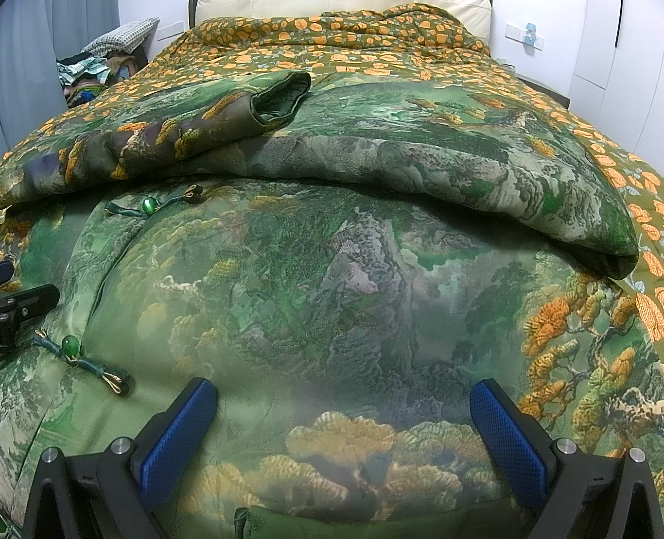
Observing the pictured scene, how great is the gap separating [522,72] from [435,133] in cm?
188.6

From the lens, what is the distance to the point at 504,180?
0.107 metres

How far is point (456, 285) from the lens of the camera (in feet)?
0.329

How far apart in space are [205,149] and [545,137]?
20.0 centimetres

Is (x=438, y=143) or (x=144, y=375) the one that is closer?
(x=144, y=375)

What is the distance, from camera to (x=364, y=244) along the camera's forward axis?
0.376 feet

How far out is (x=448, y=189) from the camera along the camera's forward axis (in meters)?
0.118

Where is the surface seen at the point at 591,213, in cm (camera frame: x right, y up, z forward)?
(11.6, 2.8, 9.5)

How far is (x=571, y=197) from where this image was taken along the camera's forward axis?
0.321 feet

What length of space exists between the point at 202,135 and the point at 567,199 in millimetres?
188

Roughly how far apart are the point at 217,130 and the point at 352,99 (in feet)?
0.342

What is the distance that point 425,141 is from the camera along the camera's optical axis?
0.415 ft

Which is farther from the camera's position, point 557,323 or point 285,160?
point 285,160

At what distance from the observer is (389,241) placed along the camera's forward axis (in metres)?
0.116

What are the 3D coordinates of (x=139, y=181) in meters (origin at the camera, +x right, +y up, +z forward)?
(-0.135, 0.064, 0.172)

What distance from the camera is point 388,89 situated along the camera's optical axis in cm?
21.1

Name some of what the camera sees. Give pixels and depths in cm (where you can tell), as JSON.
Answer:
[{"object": "pocket", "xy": [338, 532]}, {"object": "cuff", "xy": [279, 101], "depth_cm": 17.9}]

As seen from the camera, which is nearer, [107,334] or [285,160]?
[107,334]
